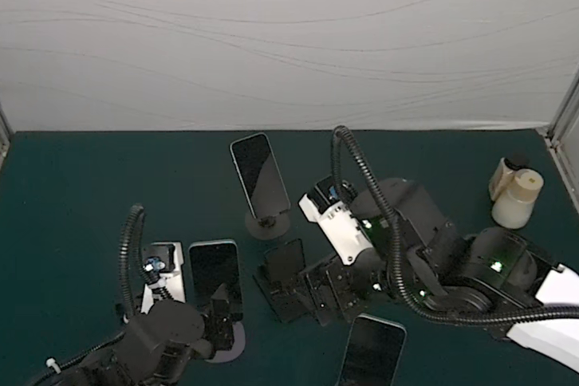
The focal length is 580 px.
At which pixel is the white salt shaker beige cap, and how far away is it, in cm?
(514, 210), 106.3 cm
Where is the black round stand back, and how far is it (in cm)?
(261, 227), 110.1 cm
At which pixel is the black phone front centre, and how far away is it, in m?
(373, 373), 0.786 m
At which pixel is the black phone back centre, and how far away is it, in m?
(257, 163), 1.039 m
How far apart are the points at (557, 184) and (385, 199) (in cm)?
82.8
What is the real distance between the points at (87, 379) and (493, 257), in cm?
38.5
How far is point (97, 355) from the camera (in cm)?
57.5
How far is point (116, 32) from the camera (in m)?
1.08
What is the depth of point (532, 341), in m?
0.47
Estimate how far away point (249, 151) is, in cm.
101.2
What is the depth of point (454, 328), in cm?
49.6
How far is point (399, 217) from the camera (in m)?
0.51
